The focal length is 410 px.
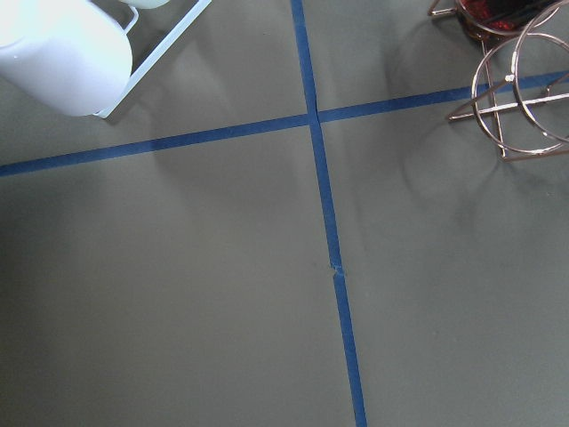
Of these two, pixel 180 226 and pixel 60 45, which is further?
pixel 180 226

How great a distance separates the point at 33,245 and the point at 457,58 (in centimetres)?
40.5

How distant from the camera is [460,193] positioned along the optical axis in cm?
35.5

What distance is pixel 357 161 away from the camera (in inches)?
14.05

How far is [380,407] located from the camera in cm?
36.4

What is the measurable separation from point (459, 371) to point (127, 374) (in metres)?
0.294

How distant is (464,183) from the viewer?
1.163ft

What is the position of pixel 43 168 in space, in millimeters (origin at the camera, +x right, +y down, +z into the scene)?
(-215, -42, 366)

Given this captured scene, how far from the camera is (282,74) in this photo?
0.356 m

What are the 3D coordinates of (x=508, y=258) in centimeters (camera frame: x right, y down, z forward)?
(19.2, 3.7, 35.6)

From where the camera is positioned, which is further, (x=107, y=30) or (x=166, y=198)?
(x=166, y=198)

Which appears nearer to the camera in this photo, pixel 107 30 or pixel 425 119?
pixel 107 30

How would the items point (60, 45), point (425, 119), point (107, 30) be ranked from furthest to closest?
point (425, 119)
point (107, 30)
point (60, 45)

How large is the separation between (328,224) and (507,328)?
0.179m

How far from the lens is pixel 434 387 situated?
14.25 inches

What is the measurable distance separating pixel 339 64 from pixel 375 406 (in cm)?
30.0

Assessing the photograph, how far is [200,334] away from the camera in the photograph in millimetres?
367

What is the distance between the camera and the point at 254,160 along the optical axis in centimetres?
36.0

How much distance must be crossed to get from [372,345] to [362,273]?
0.064 metres

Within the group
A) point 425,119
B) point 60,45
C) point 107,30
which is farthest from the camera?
point 425,119

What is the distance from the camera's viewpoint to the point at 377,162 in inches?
14.03

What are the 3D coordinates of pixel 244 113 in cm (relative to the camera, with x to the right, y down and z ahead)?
(-3.5, -8.9, 35.9)

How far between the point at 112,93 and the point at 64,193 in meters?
0.142
